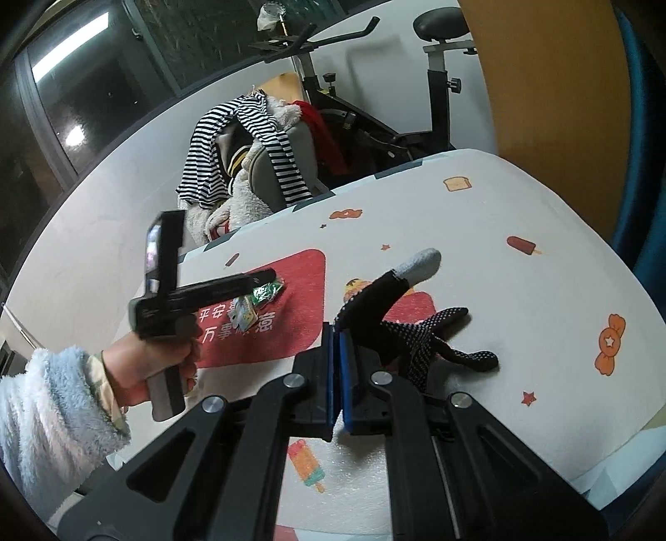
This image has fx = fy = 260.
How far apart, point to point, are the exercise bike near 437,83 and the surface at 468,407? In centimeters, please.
It's about 86.3 centimeters.
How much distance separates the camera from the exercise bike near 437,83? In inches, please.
Around 23.6 inches.
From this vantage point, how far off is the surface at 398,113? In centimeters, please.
Maybe 104.2 centimeters.
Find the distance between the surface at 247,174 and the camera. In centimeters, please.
Around 66.7 centimeters.
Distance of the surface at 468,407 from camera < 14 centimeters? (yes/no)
Yes.
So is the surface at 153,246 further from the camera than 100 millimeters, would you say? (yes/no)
Yes.
